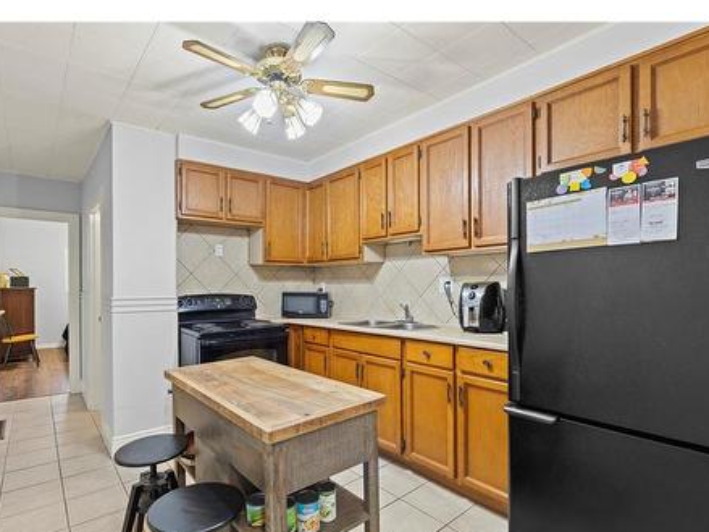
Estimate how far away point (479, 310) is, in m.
2.29
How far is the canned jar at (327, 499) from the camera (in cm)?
134.5
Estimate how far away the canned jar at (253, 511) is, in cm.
130.6
